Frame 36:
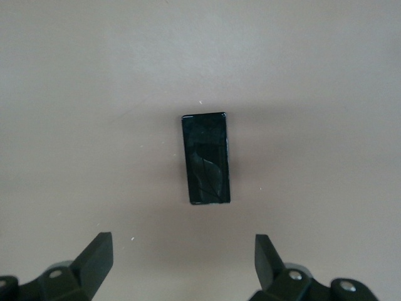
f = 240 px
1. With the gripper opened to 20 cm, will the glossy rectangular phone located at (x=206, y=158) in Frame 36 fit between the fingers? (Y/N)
Y.
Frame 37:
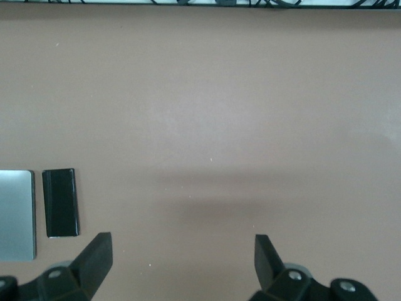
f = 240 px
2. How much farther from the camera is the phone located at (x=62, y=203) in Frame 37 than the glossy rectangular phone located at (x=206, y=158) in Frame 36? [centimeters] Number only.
14.8
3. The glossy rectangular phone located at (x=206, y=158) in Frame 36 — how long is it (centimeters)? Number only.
15.7
